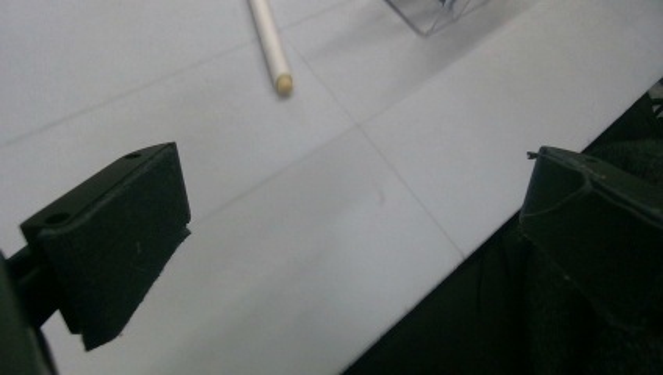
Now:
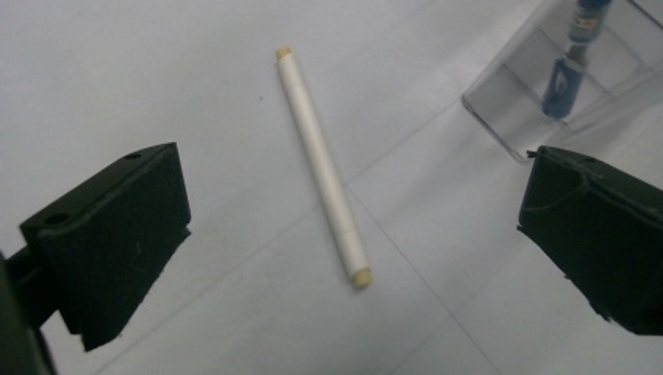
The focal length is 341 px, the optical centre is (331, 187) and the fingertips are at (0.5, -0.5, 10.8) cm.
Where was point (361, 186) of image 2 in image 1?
[292, 33]
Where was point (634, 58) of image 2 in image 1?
out of view
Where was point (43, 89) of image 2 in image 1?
out of view
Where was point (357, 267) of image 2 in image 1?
[280, 71]
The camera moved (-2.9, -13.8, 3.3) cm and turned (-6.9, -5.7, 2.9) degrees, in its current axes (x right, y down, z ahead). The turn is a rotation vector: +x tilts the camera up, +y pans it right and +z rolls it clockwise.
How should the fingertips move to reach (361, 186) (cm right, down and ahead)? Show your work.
In image 1: (292, 33)
Lens distortion: small
With the camera's turn undone = (292, 33) rotated by (6.9, 5.7, -2.9) degrees = (315, -17)
Shift in y = -17 - 186 = -203 px
Pixels from centre = -17 - 187 = -204 px
Depth = (focal length * move down - pixels from centre * move ahead) / shift = (341 * (-13.8) - (-204) * 3.3) / (-203) = (-4705.8 - (-673.2)) / (-203) = -4032.6 / (-203) = 19.9 cm
Right of the camera = (x - centre x) * depth / focal length = (361 - 331) * 19.9 / 341 = 1.8 cm
Down from the camera = (y - centre y) * depth / focal length = (186 - 187) * 19.9 / 341 = -0.1 cm
Offset = (right, down, depth) - fingertips = (1.8, -0.1, 19.9) - (0.5, -0.5, 10.8) = (1.3, 0.4, 9.1) cm
Is that point where the fingertips would close? no
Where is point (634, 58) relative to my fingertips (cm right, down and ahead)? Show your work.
In image 1: out of view, so can't triangulate
Depth by eye ~ 23.3 cm
Right of the camera ~ 20.9 cm
Down from the camera ~ -8.9 cm
Offset = (right, down, depth) - fingertips = (20.9, -8.9, 23.3) - (0.5, -0.5, 10.8) = (20.4, -8.4, 12.5) cm
Is that point where the fingertips would close? no
